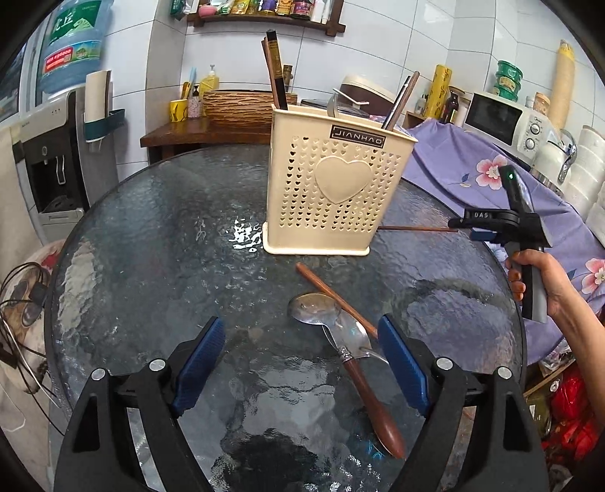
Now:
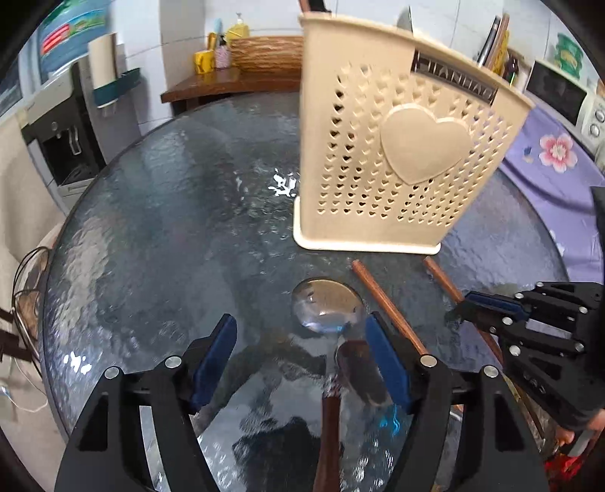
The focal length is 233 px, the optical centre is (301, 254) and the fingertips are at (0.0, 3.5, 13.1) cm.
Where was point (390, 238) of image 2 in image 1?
[331, 243]
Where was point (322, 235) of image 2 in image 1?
[283, 244]
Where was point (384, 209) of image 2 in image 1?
[322, 222]
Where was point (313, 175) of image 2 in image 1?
[276, 201]
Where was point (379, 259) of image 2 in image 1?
[324, 259]
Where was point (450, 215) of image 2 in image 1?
[370, 223]
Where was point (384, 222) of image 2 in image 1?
[323, 231]
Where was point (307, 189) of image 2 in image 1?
[272, 210]
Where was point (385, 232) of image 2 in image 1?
[326, 239]
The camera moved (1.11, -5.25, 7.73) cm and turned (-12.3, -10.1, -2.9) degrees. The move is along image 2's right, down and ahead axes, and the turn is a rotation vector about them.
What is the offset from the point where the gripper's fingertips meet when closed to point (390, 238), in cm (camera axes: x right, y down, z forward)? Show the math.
In image 1: (331, 243)
Lens distortion: small
Corrected for the turn = (331, 243) rotated by (12.3, 10.1, 2.9) degrees = (378, 193)
Parallax in y = 193 - 238 = -45 px
Pixels from centre = 193 - 254 = -61 px
Depth = (focal length × move down - pixels from centre × move ahead) / parallax = (233 × (-5.25) - (-61) × 7.73) / (-45) = (-1223.25 - (-471.53)) / (-45) = -751.72 / (-45) = 16.7 cm
Right of the camera ≈ 6.7 cm
Down from the camera ≈ -1.2 cm
Offset = (right, down, depth) - fingertips = (6.7, -1.2, 16.7) - (0.0, 3.5, 13.1) = (6.7, -4.7, 3.6) cm
Between the fingers? no
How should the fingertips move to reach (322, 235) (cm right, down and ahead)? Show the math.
In image 1: (283, 244)
Lens distortion: small
Corrected for the turn = (283, 244) rotated by (12.3, 10.1, 2.9) degrees = (326, 193)
Parallax in y = 193 - 235 = -42 px
Pixels from centre = 193 - 254 = -61 px
Depth = (focal length × move down - pixels from centre × move ahead) / parallax = (233 × (-5.25) - (-61) × 7.73) / (-42) = (-1223.25 - (-471.53)) / (-42) = -751.72 / (-42) = 17.9 cm
Right of the camera = (x - centre x) × depth / focal length = (322 - 301) × 17.9 / 233 = 1.6 cm
Down from the camera = (y - centre y) × depth / focal length = (235 - 254) × 17.9 / 233 = -1.5 cm
Offset = (right, down, depth) - fingertips = (1.6, -1.5, 17.9) - (0.0, 3.5, 13.1) = (1.6, -5.0, 4.8) cm
Between the fingers? no
